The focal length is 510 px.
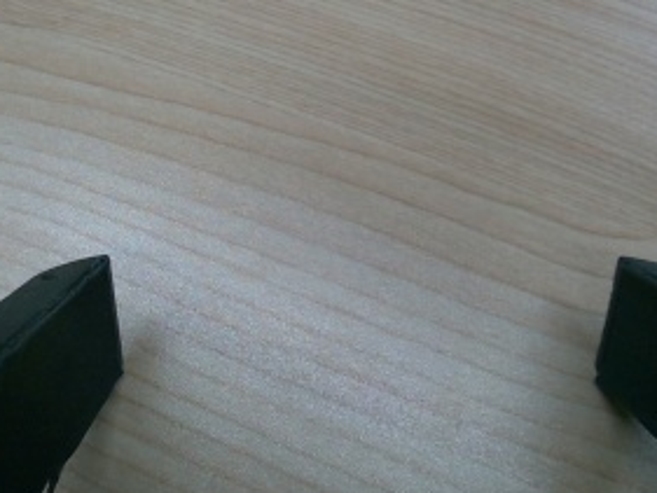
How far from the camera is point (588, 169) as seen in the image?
4.74 inches

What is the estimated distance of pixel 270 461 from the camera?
9.1 centimetres

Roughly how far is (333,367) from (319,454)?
1.6cm

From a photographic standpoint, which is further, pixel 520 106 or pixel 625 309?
pixel 520 106

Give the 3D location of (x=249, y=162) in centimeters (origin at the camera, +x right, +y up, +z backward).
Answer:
(-1.9, 2.0, -11.9)

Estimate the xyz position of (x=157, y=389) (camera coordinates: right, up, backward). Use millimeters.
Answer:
(-33, -27, -96)

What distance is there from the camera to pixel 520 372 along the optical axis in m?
0.099

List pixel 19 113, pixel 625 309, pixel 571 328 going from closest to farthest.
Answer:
1. pixel 625 309
2. pixel 571 328
3. pixel 19 113

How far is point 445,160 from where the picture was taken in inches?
4.74

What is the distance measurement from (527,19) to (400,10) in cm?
3.5

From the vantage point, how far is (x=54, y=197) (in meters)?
0.113

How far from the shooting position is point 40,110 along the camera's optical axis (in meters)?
0.124

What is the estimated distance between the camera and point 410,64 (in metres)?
0.134

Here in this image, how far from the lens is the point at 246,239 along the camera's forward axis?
110mm

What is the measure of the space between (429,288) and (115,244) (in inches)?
2.67

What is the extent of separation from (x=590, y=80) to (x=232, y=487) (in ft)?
0.420

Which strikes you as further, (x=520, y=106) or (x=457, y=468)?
(x=520, y=106)

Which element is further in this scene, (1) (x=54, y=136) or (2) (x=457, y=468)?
(1) (x=54, y=136)

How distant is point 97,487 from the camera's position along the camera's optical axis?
8.8 centimetres

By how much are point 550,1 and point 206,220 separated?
116 mm

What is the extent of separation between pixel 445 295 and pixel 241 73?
76mm

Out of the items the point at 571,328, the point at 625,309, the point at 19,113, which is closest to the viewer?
the point at 625,309

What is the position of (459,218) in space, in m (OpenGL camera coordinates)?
(0.029, 0.006, -0.114)
